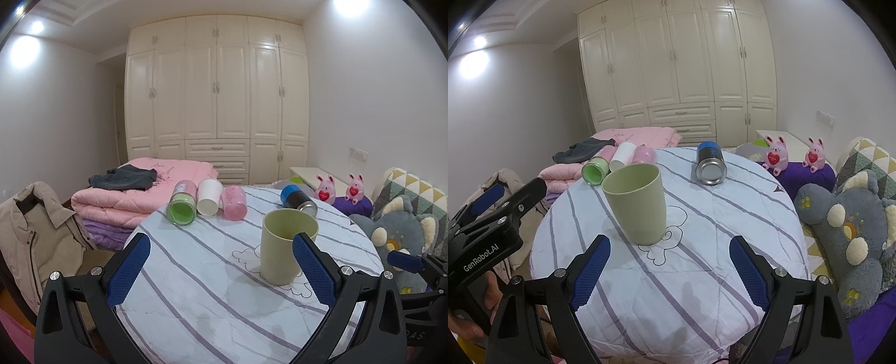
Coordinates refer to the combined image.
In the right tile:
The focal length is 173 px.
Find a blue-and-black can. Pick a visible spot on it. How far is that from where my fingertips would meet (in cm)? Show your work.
Where the fingertips would meet: at (670, 239), depth ≈ 12.9 cm
Blue-and-black can: at (710, 164), depth ≈ 33.2 cm
Ahead = object depth − fingertip depth = 33.2 − 12.9 = 20.3 cm
Right of the fingertips ≈ 8.2 cm
Down from the fingertips ≈ -9.1 cm
Distance = √(ahead² + right² + down²) = √(20.3² + 8.2² + (-9.1)²) = 23.7 cm
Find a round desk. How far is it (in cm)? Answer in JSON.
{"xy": [700, 266], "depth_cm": 20.2}
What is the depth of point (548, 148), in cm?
233.8
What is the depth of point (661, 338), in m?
0.13
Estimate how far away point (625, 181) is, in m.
0.25
